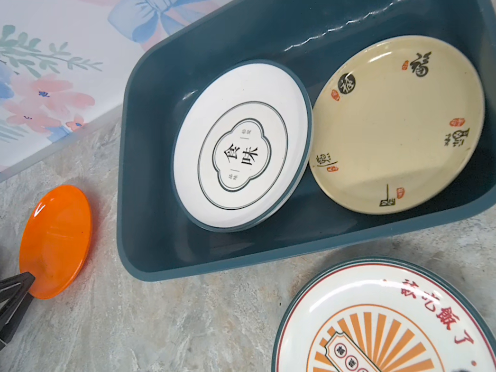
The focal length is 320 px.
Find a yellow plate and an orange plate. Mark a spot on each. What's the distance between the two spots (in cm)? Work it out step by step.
Yellow plate: at (399, 104), depth: about 28.6 cm
Orange plate: at (58, 229), depth: about 47.4 cm
Offset in the image plane: about 45.6 cm
Depth offset = 47.4 - 28.6 = 18.8 cm
Distance = sqrt(offset in the image plane^2 + depth offset^2) = sqrt(45.6^2 + 18.8^2) = 49.3 cm
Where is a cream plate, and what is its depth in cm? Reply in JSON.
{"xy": [381, 330], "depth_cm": 26.6}
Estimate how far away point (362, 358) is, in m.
0.267
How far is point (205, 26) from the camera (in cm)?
33.5
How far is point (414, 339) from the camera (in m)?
0.254
